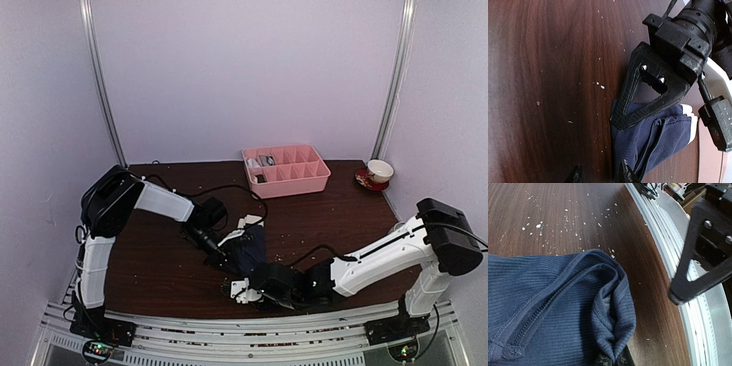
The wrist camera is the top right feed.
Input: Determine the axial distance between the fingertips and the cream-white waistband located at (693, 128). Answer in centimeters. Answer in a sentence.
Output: The fingertips would draw level with the cream-white waistband located at (693, 128) after a forward move of 13.2 centimeters.
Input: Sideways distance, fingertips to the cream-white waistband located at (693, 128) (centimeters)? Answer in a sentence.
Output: The sideways correction needed to align the end effector with the cream-white waistband located at (693, 128) is 18.9 centimeters right.
